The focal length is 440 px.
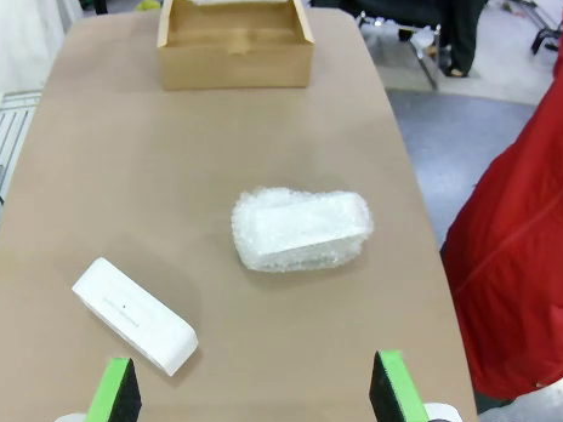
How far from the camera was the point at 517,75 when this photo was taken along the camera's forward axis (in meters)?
2.47

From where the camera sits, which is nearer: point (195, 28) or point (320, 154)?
point (320, 154)

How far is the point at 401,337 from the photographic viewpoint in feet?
1.61

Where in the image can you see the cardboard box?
(235, 43)

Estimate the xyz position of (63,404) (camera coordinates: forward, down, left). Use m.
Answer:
(0.404, 0.207, 0.233)

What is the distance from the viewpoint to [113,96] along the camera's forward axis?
0.68 meters

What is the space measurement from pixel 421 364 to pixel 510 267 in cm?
19.3

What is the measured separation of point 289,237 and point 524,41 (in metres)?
3.22

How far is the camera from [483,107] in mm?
2210

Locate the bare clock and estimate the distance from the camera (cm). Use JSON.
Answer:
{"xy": [134, 314], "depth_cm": 40.2}

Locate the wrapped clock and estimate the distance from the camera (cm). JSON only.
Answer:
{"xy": [300, 231], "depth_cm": 46.5}

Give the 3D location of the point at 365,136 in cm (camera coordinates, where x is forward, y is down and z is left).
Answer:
(67.4, -11.6, -13.1)

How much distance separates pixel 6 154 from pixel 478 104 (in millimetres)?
2229

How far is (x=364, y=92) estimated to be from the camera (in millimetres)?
737

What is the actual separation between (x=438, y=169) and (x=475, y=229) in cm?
134.5

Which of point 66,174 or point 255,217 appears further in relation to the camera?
point 66,174

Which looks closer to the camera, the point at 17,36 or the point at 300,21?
the point at 300,21

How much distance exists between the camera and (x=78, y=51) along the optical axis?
2.483ft

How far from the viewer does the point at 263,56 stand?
663 millimetres

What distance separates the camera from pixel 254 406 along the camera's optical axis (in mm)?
430
